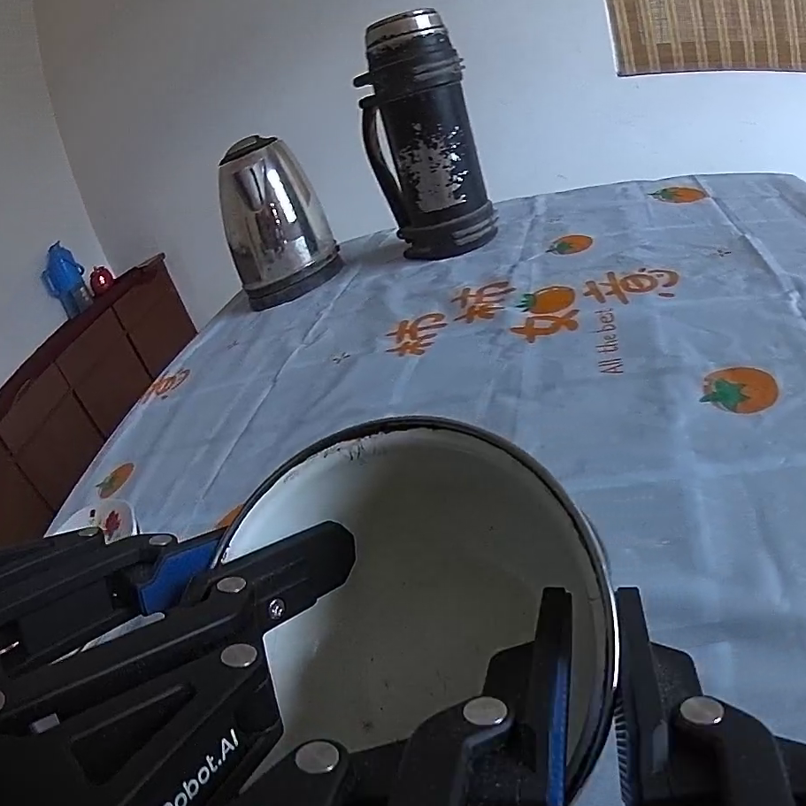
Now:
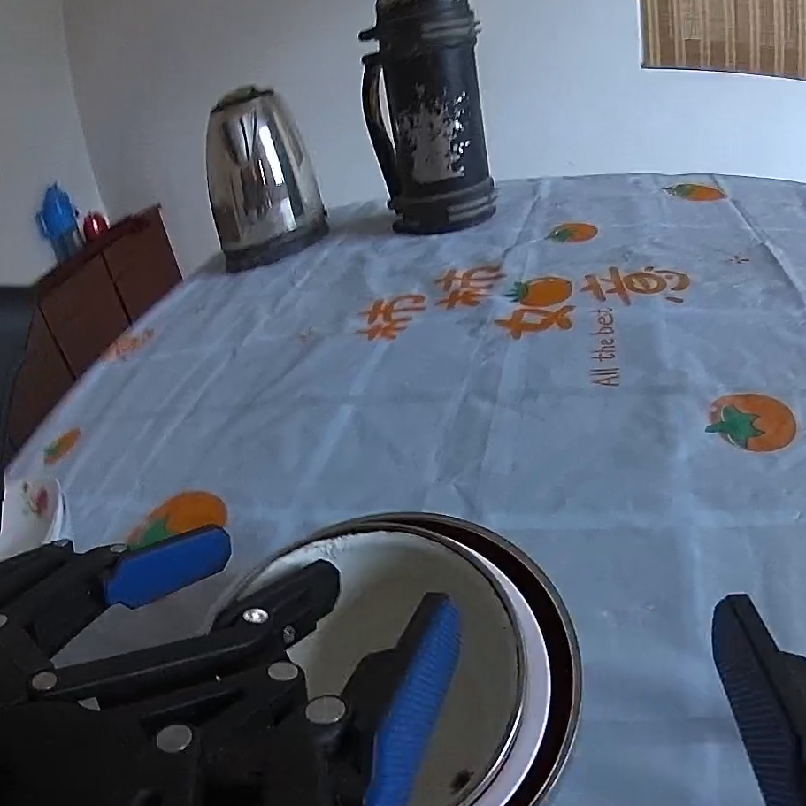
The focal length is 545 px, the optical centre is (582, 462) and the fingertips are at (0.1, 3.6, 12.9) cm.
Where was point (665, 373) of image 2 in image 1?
[663, 358]
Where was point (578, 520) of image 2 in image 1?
[598, 482]
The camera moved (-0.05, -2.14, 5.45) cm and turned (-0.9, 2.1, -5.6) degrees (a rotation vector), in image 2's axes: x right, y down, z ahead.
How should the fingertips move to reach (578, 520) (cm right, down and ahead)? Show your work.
Same point in image 1: (598, 482)
Lens distortion: small
Corrected for the turn = (598, 482) rotated by (0.9, -2.1, 5.6) degrees = (576, 474)
Disparity in y = 474 - 520 = -46 px
Pixels from centre = 474 - 462 = 12 px
Depth = (focal length * move down - pixels from centre * move ahead) / disparity = (545 * (-2.14) - 12 * 5.45) / (-46) = (-1166.3 - 65.4) / (-46) = -1231.7 / (-46) = 26.8 cm
Right of the camera = (x - centre x) * depth / focal length = (578 - 582) * 26.8 / 545 = -0.2 cm
Down from the camera = (y - centre y) * depth / focal length = (520 - 462) * 26.8 / 545 = 2.9 cm
From the fingertips = (right, down, depth) - fingertips = (-0.2, 2.9, 26.8) - (0.1, 3.6, 12.9) = (-0.3, -0.7, 13.9) cm
Between the fingers? no
